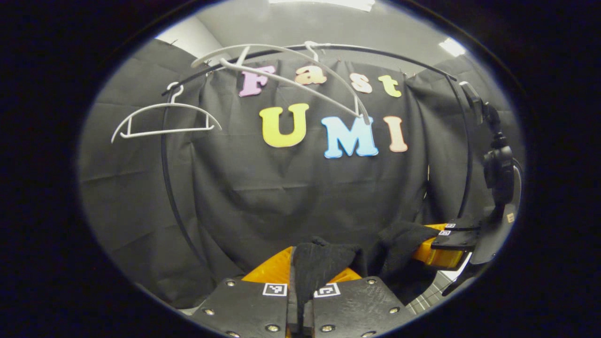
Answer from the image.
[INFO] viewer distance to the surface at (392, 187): 58.0 centimetres
